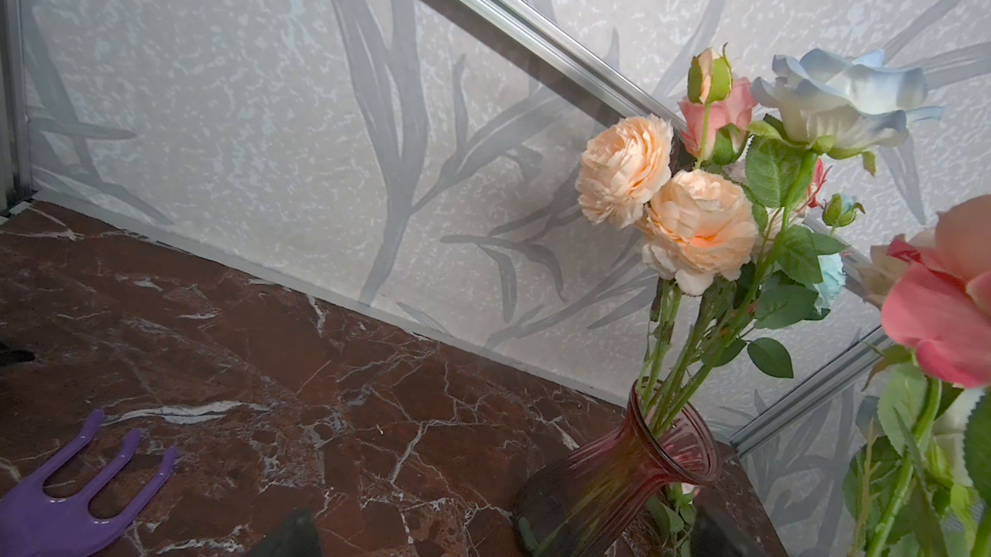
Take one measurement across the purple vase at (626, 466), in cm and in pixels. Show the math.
True size ≈ 22.7 cm
Edge pixels: (519, 542), (699, 415)
Size in pixels = √((699 − 519)² + (542 − 415)²) = 220 px
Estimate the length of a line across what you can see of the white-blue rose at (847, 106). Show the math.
True size ≈ 5.5 cm
Edge pixels: (839, 56), (856, 153)
Size in pixels = √((856 − 839)² + (153 − 56)²) = 98 px
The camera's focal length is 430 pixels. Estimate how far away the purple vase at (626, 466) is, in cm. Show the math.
Distance from the camera = focal length × true size / size in pixels = 430 × 22.7 / 220 = 44.4 cm
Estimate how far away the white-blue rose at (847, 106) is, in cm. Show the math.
Distance from the camera = focal length × true size / size in pixels = 430 × 5.5 / 98 = 24.1 cm
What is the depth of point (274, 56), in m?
0.427
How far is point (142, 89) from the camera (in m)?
0.432
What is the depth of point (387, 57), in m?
0.439
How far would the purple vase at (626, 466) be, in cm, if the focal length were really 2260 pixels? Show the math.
Distance from the camera = focal length × true size / size in pixels = 2260 × 22.7 / 220 = 233.2 cm
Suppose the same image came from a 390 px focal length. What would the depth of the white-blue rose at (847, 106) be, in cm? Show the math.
Distance from the camera = focal length × true size / size in pixels = 390 × 5.5 / 98 = 21.9 cm
